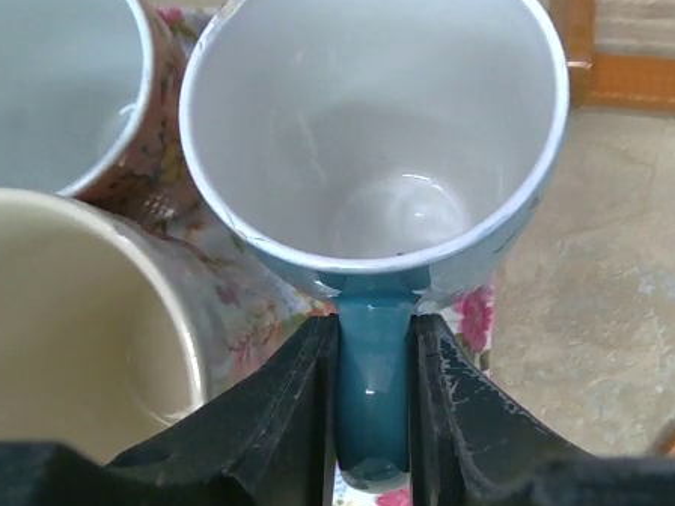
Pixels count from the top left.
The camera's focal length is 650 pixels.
Comparing point (91, 253) with point (626, 231), the nearer to the camera is point (91, 253).
The estimated depth of point (362, 232) from the camera is 19.4 cm.
Point (67, 195) and point (91, 253) sit about 1.7 cm from each other.
Point (142, 408) sits 26.3 cm from the camera.
